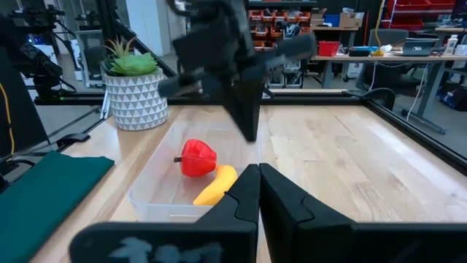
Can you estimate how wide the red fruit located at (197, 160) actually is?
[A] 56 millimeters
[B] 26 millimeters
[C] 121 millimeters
[A]

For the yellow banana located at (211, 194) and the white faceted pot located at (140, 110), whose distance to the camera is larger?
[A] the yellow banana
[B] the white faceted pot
[B]

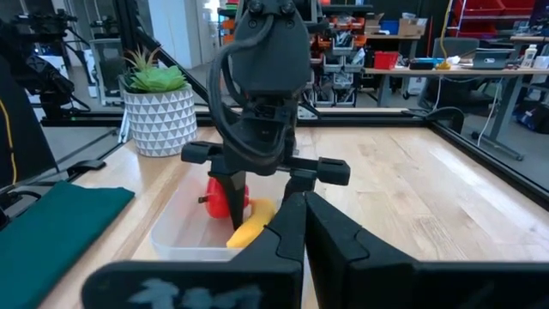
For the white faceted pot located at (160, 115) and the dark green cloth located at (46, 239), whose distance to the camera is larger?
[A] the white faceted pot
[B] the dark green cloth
[A]

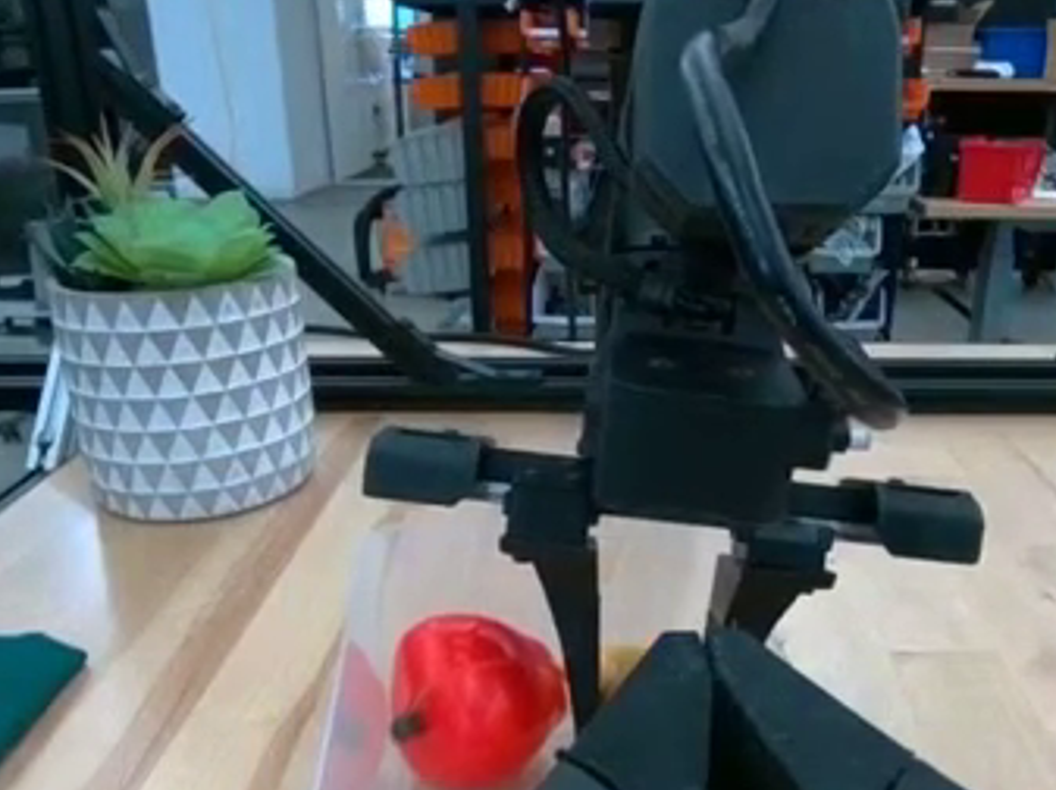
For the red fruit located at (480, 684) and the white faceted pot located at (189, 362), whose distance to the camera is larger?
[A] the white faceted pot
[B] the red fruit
[A]

